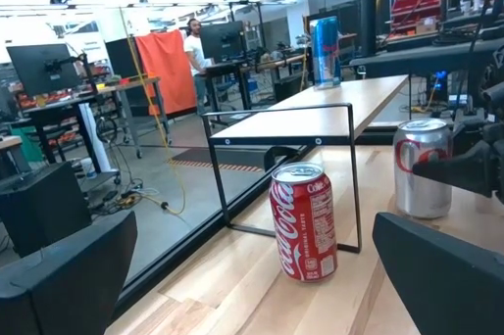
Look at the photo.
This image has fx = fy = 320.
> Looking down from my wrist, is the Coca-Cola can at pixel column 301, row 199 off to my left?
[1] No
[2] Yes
1
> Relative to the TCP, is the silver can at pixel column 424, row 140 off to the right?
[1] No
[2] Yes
2
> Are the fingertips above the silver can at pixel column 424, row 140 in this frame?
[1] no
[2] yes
1
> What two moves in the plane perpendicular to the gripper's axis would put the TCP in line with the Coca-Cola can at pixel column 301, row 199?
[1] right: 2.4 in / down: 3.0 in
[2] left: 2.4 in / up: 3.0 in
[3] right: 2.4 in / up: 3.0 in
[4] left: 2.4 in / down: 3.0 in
1
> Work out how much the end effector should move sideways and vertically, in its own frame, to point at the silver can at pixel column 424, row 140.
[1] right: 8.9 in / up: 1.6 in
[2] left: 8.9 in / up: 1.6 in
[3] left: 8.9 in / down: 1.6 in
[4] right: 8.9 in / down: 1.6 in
4
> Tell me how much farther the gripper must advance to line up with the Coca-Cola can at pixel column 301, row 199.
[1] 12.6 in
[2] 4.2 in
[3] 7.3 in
3
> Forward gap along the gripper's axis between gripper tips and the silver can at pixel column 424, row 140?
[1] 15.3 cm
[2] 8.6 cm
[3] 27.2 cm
3
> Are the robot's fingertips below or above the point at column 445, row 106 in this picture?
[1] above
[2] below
2
